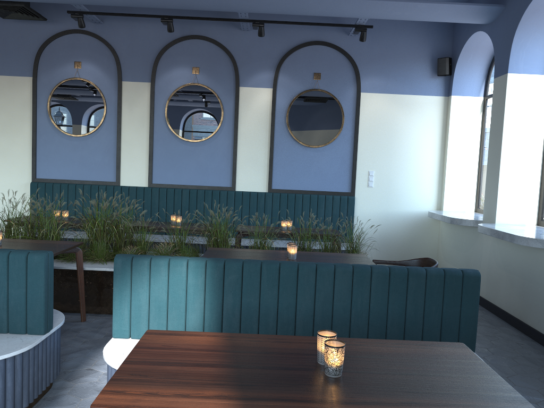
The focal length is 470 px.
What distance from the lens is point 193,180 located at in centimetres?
701

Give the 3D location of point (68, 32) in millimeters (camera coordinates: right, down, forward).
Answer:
(-2945, -2484, 6810)

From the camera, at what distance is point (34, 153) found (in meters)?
6.94

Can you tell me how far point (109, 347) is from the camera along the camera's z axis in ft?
8.85

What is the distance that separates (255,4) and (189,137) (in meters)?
2.25

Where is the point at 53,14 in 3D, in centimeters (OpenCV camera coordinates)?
(-316, -274, 681)

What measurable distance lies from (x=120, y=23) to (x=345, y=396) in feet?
21.8

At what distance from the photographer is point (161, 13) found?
6825 millimetres

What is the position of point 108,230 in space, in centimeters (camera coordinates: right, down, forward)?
(-176, 28, 506)

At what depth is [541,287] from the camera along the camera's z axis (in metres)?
4.41

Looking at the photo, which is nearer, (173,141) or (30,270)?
(30,270)

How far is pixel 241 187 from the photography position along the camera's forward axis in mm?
7024

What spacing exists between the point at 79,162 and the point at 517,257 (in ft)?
19.3

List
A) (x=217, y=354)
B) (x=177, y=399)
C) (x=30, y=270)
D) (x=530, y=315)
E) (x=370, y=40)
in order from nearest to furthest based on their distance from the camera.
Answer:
(x=177, y=399), (x=217, y=354), (x=30, y=270), (x=530, y=315), (x=370, y=40)

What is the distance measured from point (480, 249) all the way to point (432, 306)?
327cm

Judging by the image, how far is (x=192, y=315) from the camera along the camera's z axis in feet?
9.25

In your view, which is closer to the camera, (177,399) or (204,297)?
(177,399)

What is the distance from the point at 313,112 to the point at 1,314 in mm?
5103

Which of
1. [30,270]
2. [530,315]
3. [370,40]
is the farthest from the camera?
[370,40]

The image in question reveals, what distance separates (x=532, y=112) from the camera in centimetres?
526

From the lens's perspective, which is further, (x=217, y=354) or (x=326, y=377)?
(x=217, y=354)

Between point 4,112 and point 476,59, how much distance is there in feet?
22.5

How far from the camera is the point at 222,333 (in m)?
2.13
